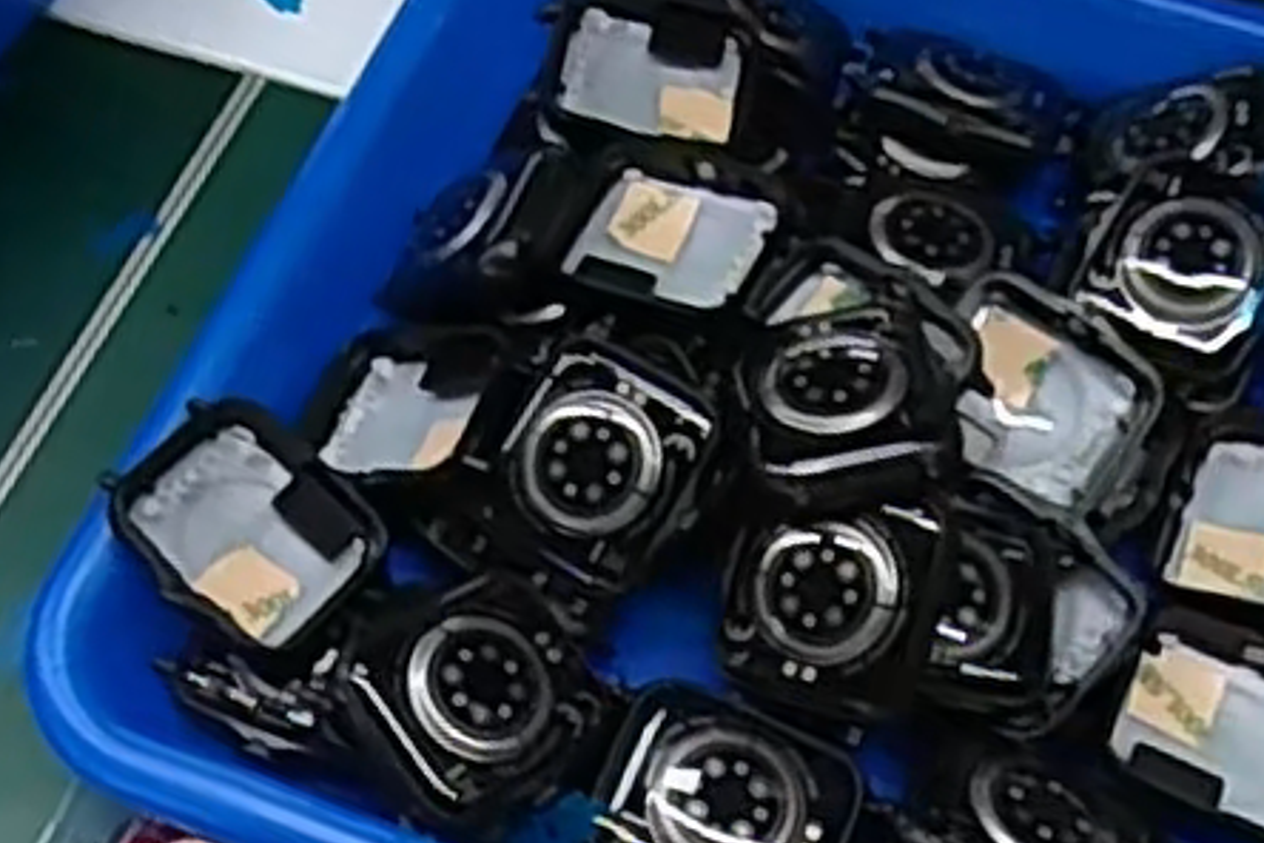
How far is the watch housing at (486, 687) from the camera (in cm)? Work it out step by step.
Edge pixels: (377, 614), (536, 808)
Actual size ≈ 4.1 cm
Size in pixels = √((536 − 377)² + (808 − 614)²) = 251 px
Focal length ≈ 1700 px
Distance from the camera = focal length × actual size / size in pixels = 1700 × 4.1 / 251 = 27.8 cm
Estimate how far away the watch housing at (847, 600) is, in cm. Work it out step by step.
Edge pixels: (719, 611), (936, 611)
Actual size ≈ 3.6 cm
Size in pixels = 936 − 719 = 217 px
Distance from the camera = focal length × actual size / size in pixels = 1700 × 3.6 / 217 = 28.2 cm
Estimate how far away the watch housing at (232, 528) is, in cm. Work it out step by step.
Edge pixels: (156, 445), (334, 616)
Actual size ≈ 4.3 cm
Size in pixels = √((334 − 156)² + (616 − 445)²) = 247 px
Distance from the camera = focal length × actual size / size in pixels = 1700 × 4.3 / 247 = 29.6 cm
